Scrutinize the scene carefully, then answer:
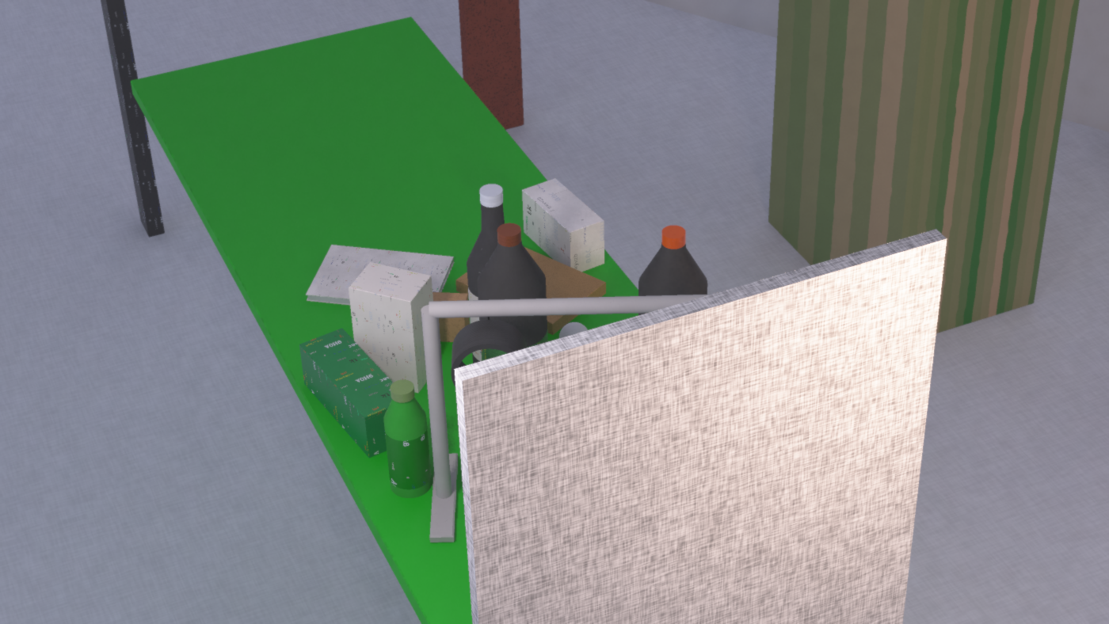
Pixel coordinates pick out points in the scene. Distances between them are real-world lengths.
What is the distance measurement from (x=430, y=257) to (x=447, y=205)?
16.1cm

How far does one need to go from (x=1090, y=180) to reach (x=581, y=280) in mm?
2297

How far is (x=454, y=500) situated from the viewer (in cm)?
249.0

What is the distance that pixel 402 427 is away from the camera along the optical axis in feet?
8.020

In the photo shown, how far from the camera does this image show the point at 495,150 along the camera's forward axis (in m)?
3.189

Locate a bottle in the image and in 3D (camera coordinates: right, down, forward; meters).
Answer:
[407,443], at (-0.185, 0.165, 2.457)

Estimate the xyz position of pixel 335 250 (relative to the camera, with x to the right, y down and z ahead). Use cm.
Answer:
(-33.1, -9.3, 294.9)

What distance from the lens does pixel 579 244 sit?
113.18 inches

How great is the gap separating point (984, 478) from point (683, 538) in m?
1.908

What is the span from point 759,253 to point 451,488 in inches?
85.03

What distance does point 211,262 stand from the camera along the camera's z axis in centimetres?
456.0

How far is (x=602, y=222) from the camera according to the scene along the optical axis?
9.440 feet

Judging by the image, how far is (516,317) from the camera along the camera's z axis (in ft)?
8.126

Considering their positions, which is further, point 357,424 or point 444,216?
point 444,216

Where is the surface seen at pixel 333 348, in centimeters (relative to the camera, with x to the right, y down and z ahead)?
(-30.1, 5.0, 265.5)

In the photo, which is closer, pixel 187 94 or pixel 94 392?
pixel 187 94

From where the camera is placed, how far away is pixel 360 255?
2937 mm

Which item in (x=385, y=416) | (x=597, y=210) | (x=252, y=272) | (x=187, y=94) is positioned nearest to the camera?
(x=385, y=416)
